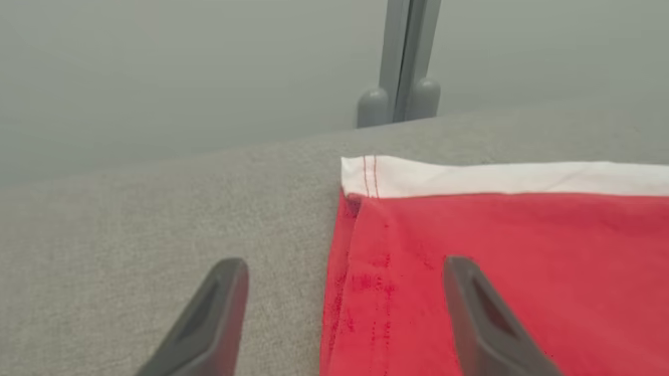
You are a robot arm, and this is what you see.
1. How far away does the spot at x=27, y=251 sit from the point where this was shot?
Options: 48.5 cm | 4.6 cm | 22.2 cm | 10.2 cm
22.2 cm
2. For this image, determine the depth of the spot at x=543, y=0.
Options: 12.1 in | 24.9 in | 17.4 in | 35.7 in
24.9 in
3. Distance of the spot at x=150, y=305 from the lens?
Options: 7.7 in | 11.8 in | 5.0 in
7.7 in
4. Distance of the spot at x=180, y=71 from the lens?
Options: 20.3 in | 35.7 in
20.3 in
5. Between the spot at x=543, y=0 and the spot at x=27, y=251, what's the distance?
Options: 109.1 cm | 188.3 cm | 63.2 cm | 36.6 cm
63.2 cm
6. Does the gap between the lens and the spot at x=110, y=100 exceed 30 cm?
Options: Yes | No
Yes
